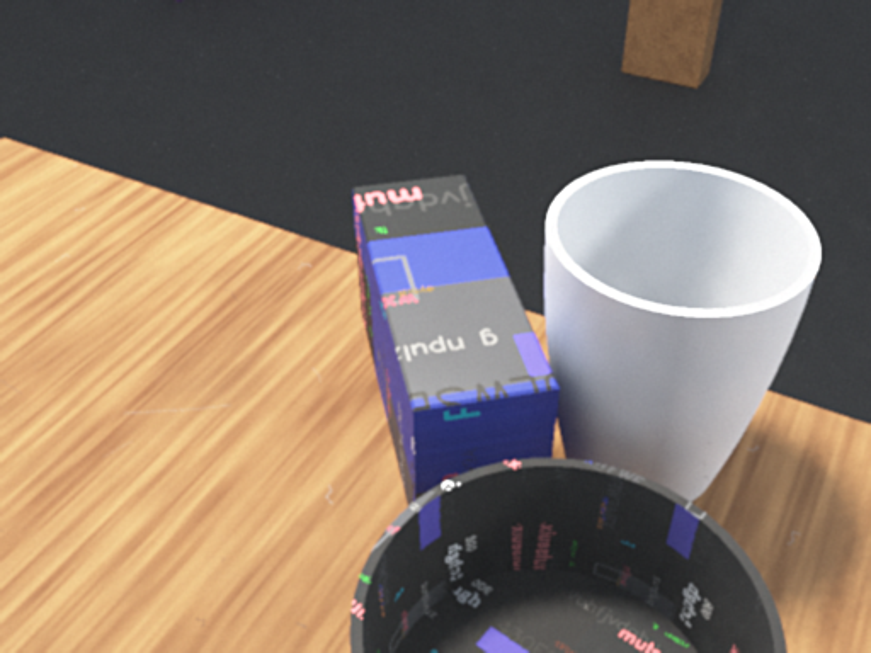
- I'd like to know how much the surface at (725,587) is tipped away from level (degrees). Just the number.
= 89
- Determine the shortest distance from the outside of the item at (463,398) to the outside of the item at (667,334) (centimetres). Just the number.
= 0.4
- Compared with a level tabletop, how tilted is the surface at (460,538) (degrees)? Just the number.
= 88
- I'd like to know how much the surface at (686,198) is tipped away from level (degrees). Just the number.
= 88
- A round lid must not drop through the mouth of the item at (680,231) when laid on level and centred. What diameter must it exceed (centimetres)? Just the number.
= 6.9
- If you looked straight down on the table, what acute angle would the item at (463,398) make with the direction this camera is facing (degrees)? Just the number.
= 12
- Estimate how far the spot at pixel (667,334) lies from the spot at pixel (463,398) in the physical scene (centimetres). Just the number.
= 5.7
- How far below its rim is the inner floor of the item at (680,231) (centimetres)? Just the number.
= 8.3
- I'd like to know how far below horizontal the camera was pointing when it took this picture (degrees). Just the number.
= 40
